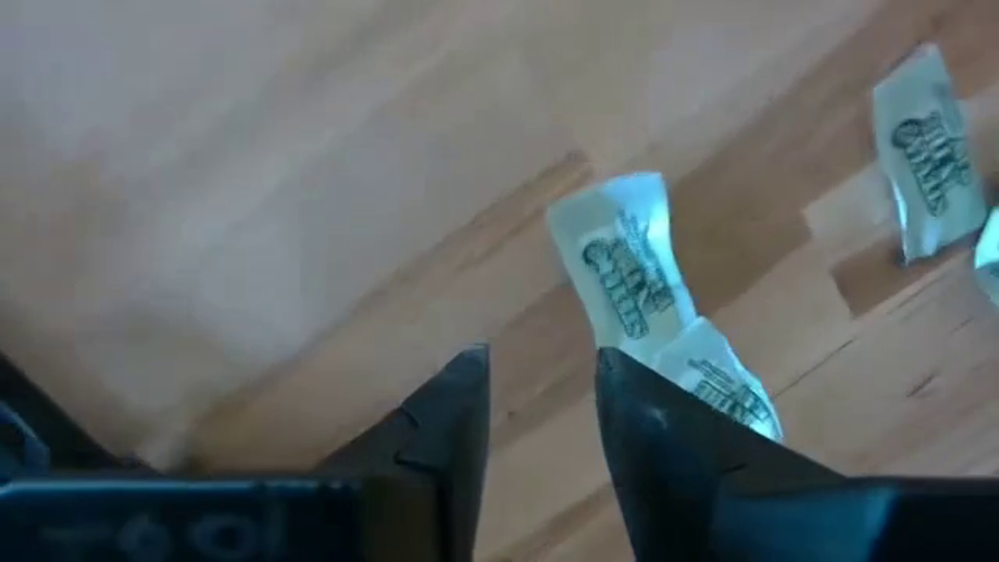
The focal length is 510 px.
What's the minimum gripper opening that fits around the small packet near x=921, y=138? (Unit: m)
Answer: It measures about 0.025 metres.
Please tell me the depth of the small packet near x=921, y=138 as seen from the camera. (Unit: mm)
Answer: I'd estimate 149 millimetres.
